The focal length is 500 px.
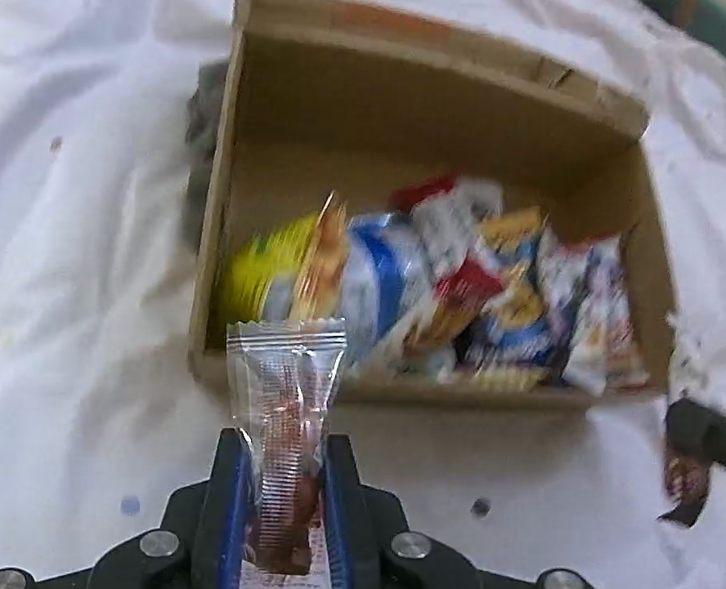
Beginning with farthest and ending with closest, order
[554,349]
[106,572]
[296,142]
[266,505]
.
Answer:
[296,142]
[554,349]
[266,505]
[106,572]

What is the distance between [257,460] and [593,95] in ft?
1.321

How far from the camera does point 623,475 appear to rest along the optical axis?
0.307 meters

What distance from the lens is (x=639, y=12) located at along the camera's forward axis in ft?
3.109

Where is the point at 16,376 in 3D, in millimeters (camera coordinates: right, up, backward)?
(-197, -46, -237)

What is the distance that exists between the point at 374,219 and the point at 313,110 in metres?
0.082

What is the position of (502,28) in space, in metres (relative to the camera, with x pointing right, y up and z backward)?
(0.228, 0.407, -0.680)

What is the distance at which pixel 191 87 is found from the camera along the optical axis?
0.418 meters

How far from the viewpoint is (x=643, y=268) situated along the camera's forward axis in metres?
0.308

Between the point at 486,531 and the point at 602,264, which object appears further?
the point at 602,264

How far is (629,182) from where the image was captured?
327 mm

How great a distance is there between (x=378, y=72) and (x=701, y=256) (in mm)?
395

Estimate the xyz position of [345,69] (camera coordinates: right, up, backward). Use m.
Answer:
(-0.007, 0.133, -0.277)

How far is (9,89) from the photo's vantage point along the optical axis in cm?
30.7

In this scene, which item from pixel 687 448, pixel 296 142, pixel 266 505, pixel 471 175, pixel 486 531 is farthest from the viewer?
pixel 471 175

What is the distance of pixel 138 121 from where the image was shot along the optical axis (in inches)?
14.73

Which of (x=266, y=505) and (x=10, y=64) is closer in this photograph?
(x=266, y=505)

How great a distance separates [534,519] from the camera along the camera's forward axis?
0.909ft

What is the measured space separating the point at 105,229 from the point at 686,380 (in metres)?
0.350

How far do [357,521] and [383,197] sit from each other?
28.7 centimetres

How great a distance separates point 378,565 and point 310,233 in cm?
18.9

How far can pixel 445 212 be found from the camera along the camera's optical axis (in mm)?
313

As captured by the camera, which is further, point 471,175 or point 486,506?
point 471,175
